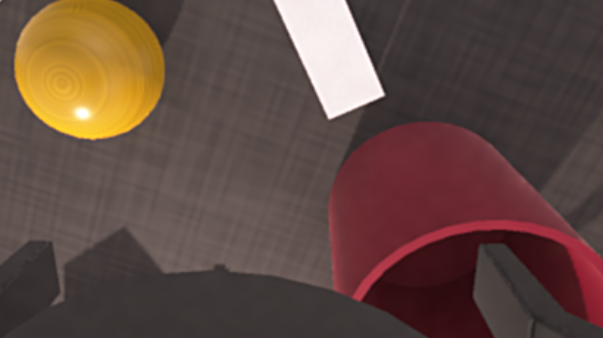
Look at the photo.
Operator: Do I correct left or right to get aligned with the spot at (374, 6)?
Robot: right
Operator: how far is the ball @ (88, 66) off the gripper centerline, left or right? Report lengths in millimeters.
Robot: 66 millimeters to the left
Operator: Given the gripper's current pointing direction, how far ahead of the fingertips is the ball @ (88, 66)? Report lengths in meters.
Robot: 0.067 meters
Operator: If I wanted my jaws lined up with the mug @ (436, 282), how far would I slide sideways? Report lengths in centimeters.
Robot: 7.9 centimeters to the right
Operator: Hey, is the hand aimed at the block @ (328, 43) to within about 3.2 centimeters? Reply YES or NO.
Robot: NO
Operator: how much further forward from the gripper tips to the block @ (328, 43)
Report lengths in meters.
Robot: 0.087 meters
